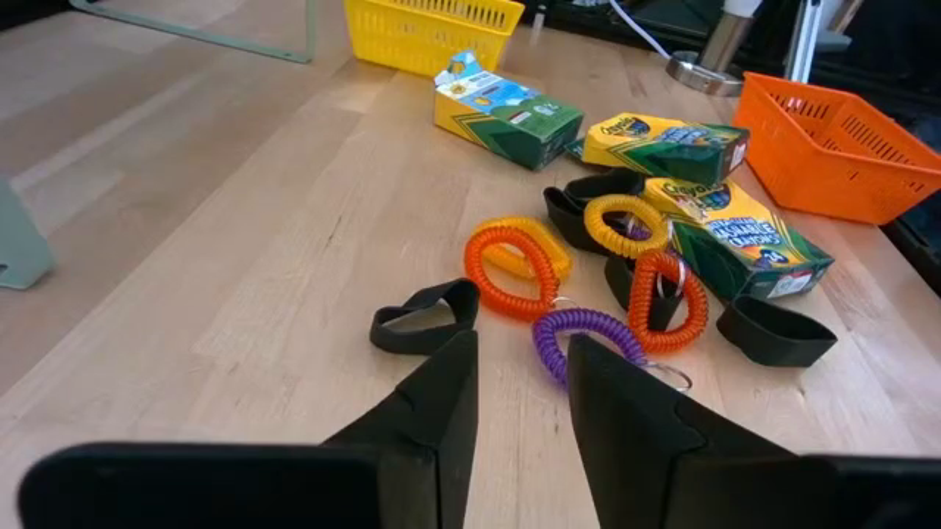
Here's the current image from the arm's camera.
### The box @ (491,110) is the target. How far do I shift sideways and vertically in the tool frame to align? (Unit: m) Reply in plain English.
Aligning the claw with the box @ (491,110) in the gripper's own frame takes 0.003 m right and 0.043 m up.

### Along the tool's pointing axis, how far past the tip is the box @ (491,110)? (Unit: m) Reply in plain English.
The along-axis distance from the fingertips to the box @ (491,110) works out to 0.335 m.

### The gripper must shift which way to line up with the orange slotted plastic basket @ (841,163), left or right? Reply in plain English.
The lateral correction needed for the orange slotted plastic basket @ (841,163) is to the right.

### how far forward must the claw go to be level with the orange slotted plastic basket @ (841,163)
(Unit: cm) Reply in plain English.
Looking down the gripper's axis, the fingertips are behind the orange slotted plastic basket @ (841,163) by 31.6 cm.

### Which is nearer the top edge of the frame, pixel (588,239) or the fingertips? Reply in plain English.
Pixel (588,239) is closer to the top edge than the fingertips.

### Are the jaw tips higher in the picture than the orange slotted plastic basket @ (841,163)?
No.

